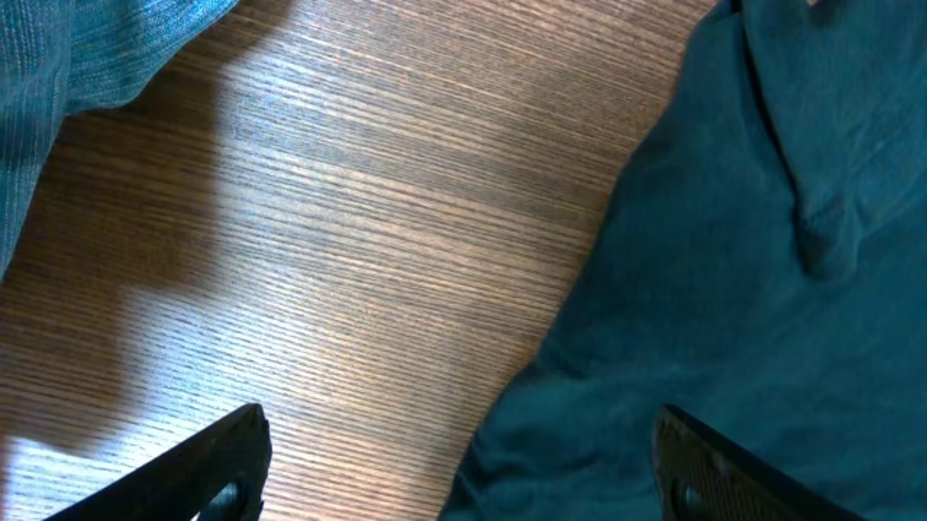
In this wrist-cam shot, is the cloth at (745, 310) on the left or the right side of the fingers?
right
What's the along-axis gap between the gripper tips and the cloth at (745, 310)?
7.0cm
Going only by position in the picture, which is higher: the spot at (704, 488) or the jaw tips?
the jaw tips
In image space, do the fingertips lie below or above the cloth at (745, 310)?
below
